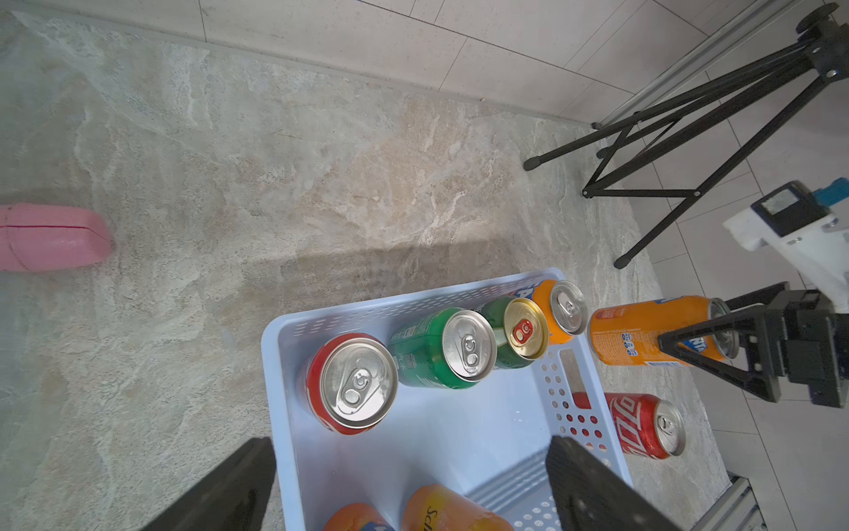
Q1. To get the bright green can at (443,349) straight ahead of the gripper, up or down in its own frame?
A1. down

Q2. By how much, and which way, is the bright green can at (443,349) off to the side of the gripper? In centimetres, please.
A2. right by 2.4 cm

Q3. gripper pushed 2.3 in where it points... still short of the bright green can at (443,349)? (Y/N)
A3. Y

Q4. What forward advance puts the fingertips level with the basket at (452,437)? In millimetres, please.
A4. roughly 156 mm

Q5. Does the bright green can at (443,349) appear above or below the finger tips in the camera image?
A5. above

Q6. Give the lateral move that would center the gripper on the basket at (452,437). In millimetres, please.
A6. right by 45 mm

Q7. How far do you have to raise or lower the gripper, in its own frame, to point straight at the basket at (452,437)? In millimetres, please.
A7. down by 207 mm

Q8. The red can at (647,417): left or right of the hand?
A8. right

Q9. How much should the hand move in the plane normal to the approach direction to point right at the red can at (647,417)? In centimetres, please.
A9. right by 25.1 cm, down by 17.8 cm

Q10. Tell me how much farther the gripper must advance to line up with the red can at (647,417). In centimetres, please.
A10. roughly 15.7 cm

